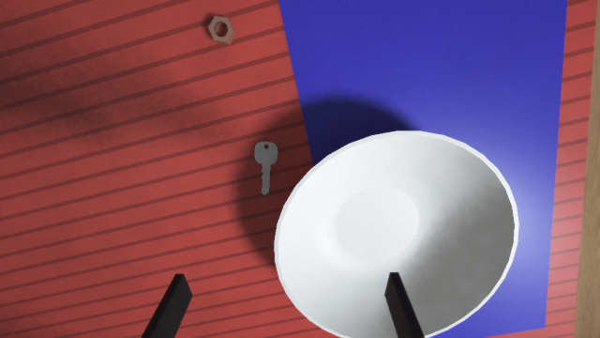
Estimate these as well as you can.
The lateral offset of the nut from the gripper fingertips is six centimetres to the left.
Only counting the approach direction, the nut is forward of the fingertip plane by fourteen centimetres.
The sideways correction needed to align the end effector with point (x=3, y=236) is twenty-eight centimetres to the left.
